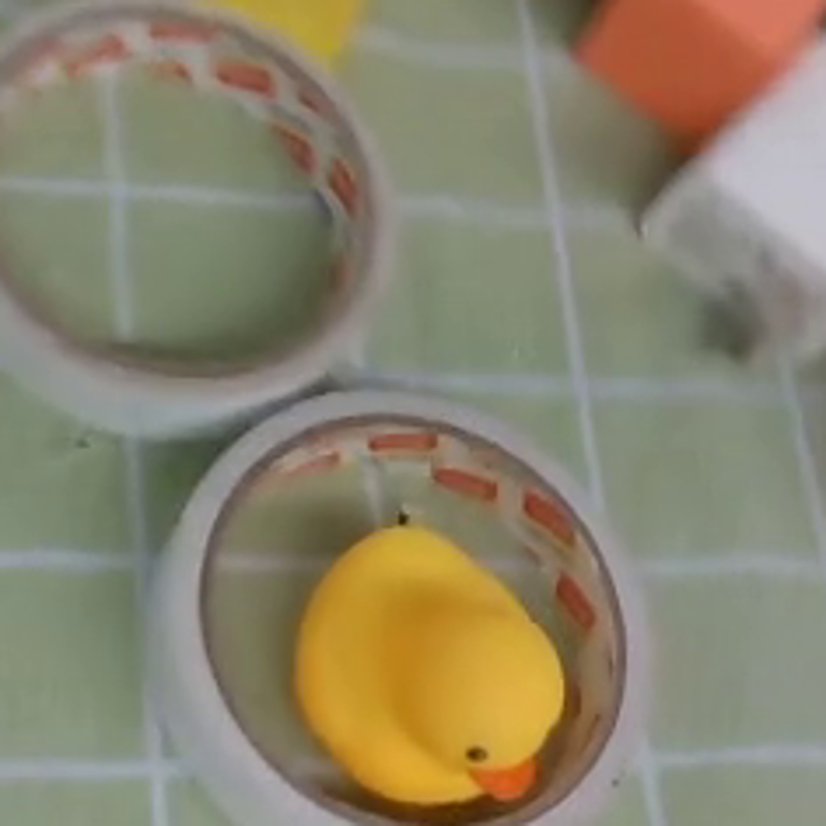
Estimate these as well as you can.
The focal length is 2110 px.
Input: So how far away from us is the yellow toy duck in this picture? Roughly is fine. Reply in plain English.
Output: The camera sees the yellow toy duck at a depth of 36 cm.
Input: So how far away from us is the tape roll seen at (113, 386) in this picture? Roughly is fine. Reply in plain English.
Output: The range from the camera to the tape roll seen at (113, 386) is 39 cm.
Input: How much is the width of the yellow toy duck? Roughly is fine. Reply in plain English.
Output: The span of the yellow toy duck from edge to edge is 5 cm.
